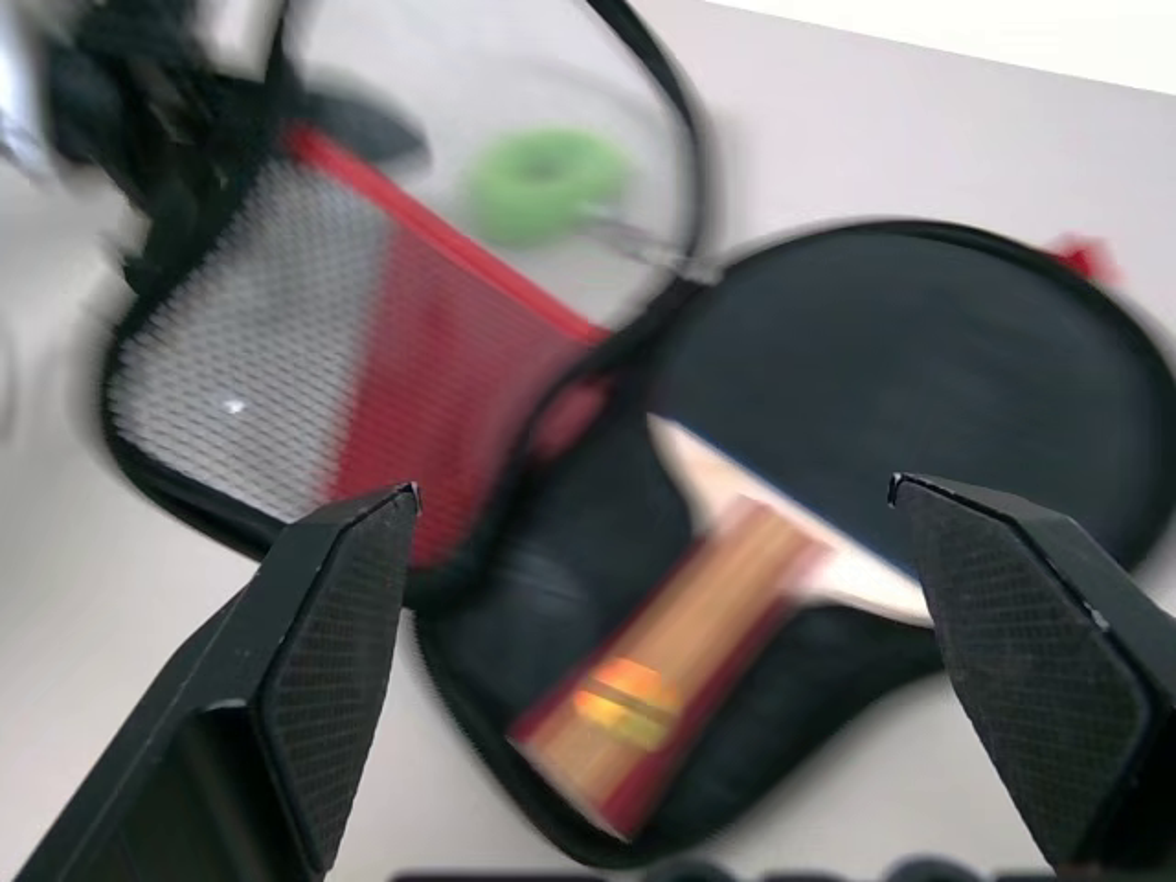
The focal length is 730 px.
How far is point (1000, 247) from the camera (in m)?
0.30
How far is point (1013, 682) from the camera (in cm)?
7.7
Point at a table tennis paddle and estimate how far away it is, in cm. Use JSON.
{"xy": [610, 735], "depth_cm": 19.8}
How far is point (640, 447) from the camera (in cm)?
26.0
